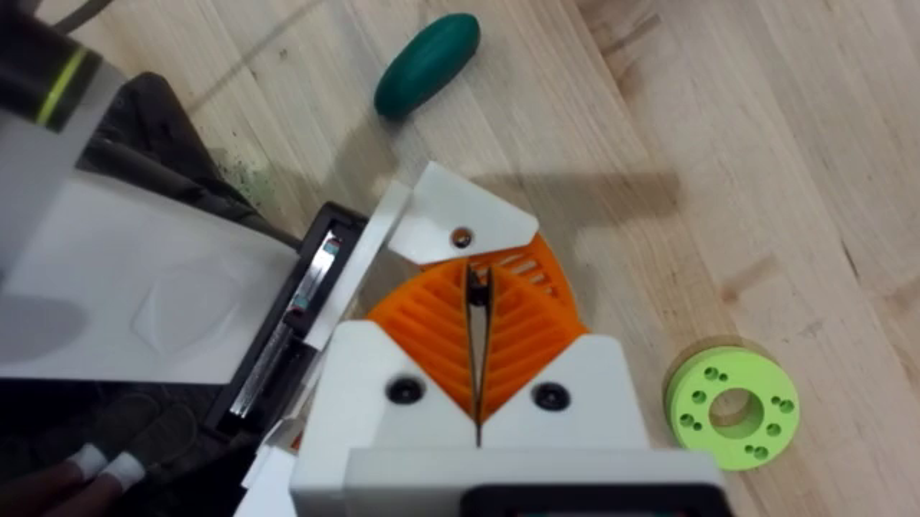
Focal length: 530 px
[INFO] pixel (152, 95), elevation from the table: 28mm.
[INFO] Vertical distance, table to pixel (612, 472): 300mm.
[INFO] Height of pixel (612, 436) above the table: 291mm.
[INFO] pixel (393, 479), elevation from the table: 303mm.
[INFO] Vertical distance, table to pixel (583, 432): 291mm.
